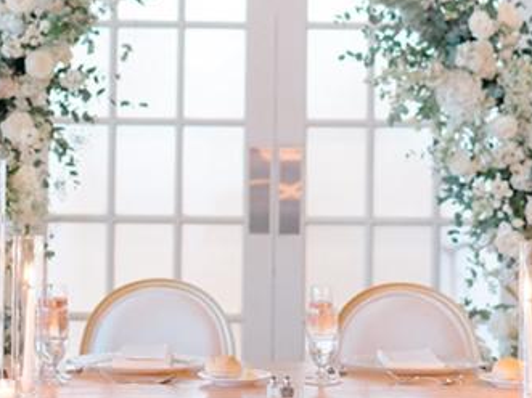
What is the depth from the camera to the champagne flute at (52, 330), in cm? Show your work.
Edges: (54, 293), (54, 378)
Physical size across the view ≈ 18.6 cm
Size in pixels = 378 - 293 = 85 px
Focal length ≈ 1830 px
Depth = focal length * physical size / size in pixels = 1830 * 18.6 / 85 = 400.4 cm
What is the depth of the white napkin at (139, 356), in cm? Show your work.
Edges: (111, 361), (174, 361)
Physical size across the view ≈ 14.1 cm
Size in pixels = 174 - 111 = 63 px
Depth = focal length * physical size / size in pixels = 1830 * 14.1 / 63 = 409.6 cm
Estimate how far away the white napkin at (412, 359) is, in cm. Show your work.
Edges: (378, 363), (445, 361)
Physical size across the view ≈ 15.5 cm
Size in pixels = sqrt((445 - 378)^2 + (363 - 361)^2) = 67 px
Depth = focal length * physical size / size in pixels = 1830 * 15.5 / 67 = 423.4 cm
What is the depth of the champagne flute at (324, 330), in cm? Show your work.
Edges: (322, 289), (322, 383)
Physical size across the view ≈ 20.3 cm
Size in pixels = 383 - 289 = 94 px
Depth = focal length * physical size / size in pixels = 1830 * 20.3 / 94 = 395.2 cm
